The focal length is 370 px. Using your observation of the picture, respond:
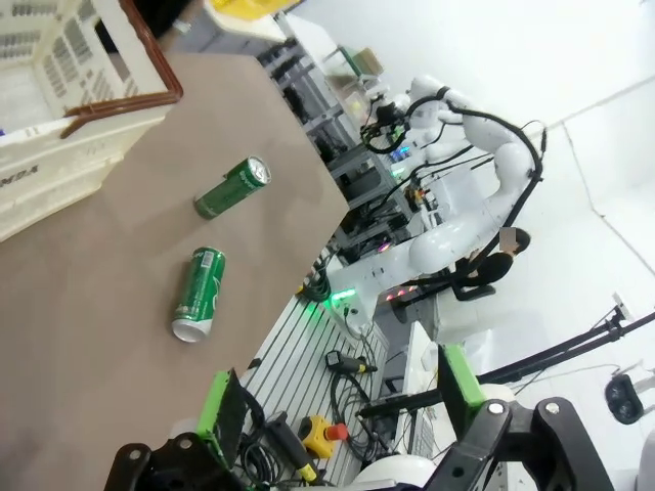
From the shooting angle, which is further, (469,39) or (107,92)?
(469,39)

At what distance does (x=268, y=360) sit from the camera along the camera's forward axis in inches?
34.65

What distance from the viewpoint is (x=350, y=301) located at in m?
1.231

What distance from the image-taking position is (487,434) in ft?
0.293

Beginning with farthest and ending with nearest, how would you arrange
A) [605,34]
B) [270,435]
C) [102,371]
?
[605,34] → [270,435] → [102,371]

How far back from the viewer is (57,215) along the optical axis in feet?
1.288

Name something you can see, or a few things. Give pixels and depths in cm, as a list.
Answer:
- Shopping basket (123,102): 29.2 cm
- upright can (233,187): 63.1 cm
- red button (338,432): 82.4 cm

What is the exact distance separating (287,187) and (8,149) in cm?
93.3

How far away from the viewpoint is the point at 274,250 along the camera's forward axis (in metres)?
0.891

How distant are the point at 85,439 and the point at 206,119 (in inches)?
29.37

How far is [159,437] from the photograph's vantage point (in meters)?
0.404

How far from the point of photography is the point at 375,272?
1196 millimetres

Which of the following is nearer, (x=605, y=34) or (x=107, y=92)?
(x=107, y=92)

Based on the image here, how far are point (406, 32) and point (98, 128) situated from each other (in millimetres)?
4141

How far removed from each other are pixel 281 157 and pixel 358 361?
0.701 m

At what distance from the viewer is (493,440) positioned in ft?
0.284

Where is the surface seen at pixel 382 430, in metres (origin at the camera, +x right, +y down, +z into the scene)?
(0.183, 0.533, 1.024)

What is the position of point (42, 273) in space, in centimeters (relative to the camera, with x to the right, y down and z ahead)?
(-32.6, 2.4, 34.8)
